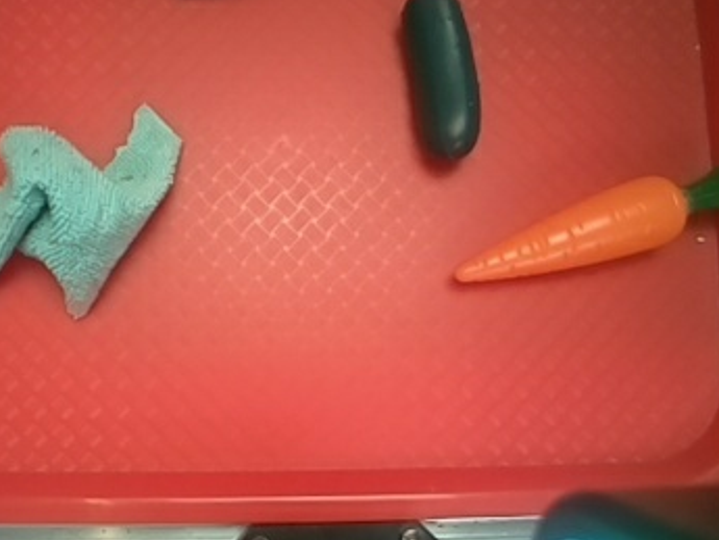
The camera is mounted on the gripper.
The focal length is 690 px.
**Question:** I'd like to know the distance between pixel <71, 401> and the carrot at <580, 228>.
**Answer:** 0.212 m

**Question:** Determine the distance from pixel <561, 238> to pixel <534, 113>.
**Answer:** 0.060 m

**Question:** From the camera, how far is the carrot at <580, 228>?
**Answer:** 0.281 m

